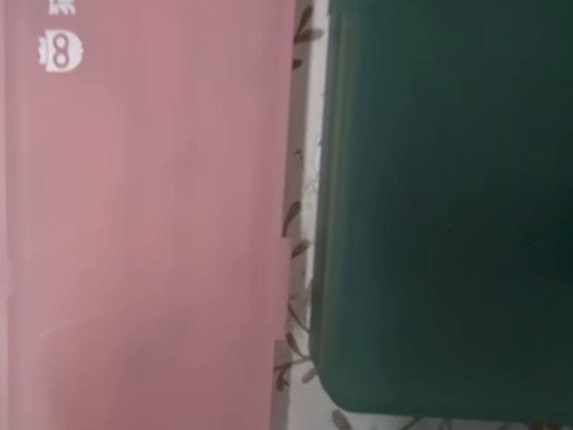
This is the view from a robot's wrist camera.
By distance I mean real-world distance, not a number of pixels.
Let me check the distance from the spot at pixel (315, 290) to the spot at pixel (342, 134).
0.039 m
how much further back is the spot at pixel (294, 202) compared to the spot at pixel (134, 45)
0.025 m
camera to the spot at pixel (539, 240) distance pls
0.130 m
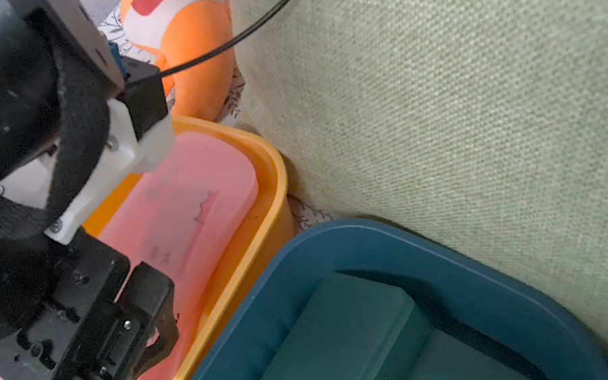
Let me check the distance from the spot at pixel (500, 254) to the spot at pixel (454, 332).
0.064 m
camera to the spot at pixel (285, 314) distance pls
0.272 m
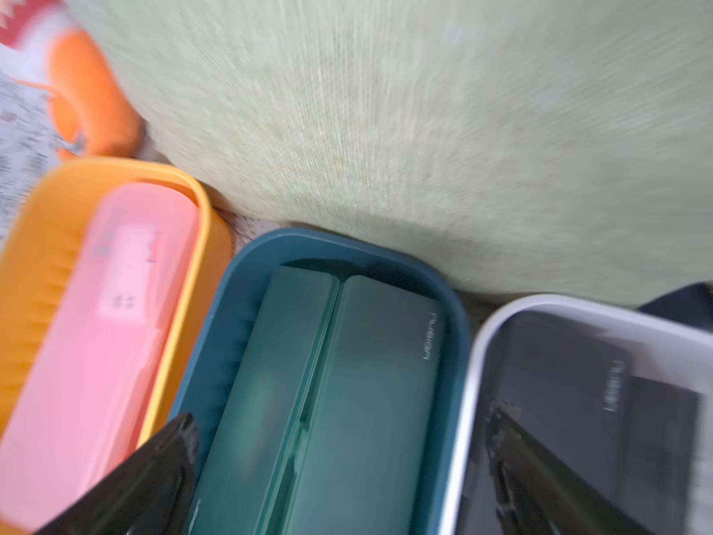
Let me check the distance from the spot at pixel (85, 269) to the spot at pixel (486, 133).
0.275 m
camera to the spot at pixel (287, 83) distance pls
0.112 m
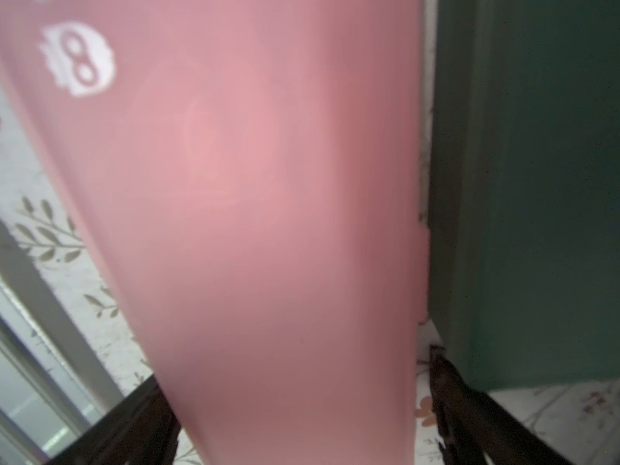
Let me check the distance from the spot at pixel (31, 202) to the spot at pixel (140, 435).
0.070 m
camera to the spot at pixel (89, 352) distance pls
0.093 m
